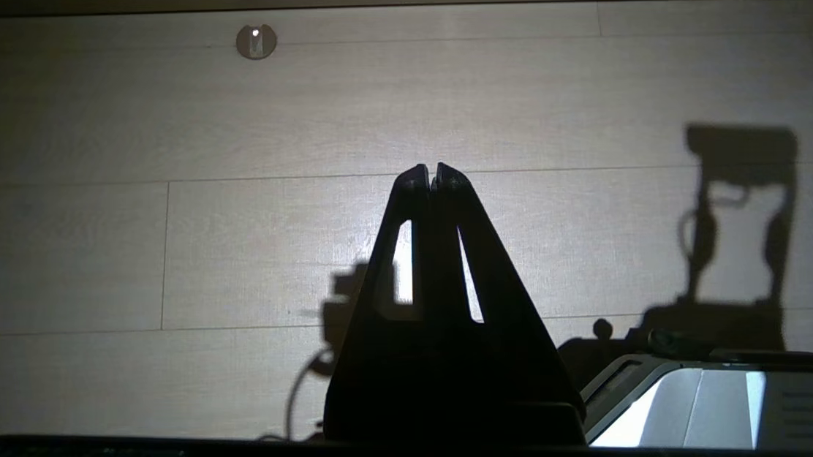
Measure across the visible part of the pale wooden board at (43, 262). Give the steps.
True span ~ 19.3 cm
Endpoints: (41, 188), (45, 331)
Apparent span = sqrt((45 - 41)**2 + (331 - 188)**2) = 143 px
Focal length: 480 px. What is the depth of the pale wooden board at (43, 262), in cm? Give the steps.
Distance = focal length * true span / apparent span = 480 * 19.3 / 143 = 64.8 cm
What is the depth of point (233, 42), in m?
0.68
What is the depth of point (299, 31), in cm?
68.6
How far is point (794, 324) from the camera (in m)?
0.62
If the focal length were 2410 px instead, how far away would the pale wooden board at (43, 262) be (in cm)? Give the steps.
Distance = focal length * true span / apparent span = 2410 * 19.3 / 143 = 325.3 cm
